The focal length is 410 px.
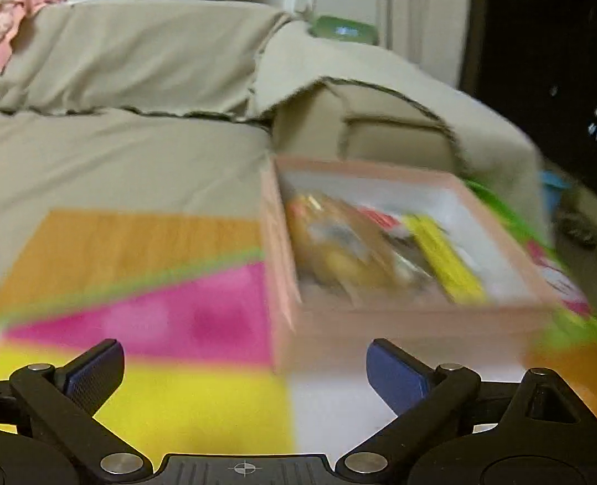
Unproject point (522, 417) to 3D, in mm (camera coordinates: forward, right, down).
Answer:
(72, 48, 35)

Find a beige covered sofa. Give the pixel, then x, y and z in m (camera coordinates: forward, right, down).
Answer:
(31, 154), at (0.616, -0.466, -0.163)

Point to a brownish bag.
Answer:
(345, 242)

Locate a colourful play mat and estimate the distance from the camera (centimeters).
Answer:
(186, 409), 21.0 centimeters

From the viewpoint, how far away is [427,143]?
39.2cm

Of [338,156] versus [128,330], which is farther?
[338,156]

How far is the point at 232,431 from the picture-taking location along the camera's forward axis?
0.204m

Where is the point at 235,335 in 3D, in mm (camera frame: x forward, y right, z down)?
(264, -41, 61)

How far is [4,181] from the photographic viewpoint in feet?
1.737

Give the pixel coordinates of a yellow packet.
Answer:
(444, 259)

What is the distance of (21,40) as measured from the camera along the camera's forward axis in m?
0.764

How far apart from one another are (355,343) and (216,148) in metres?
0.606

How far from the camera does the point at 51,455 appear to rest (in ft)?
0.182

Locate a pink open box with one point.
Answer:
(408, 320)

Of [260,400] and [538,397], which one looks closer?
[538,397]

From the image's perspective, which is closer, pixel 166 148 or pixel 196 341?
pixel 196 341

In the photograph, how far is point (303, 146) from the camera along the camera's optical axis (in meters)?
0.539

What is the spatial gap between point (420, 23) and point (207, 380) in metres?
0.761

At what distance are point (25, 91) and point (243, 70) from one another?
0.547 meters

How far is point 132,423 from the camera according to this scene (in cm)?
19.5

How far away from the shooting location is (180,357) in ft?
0.785

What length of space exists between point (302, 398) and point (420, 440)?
170 millimetres
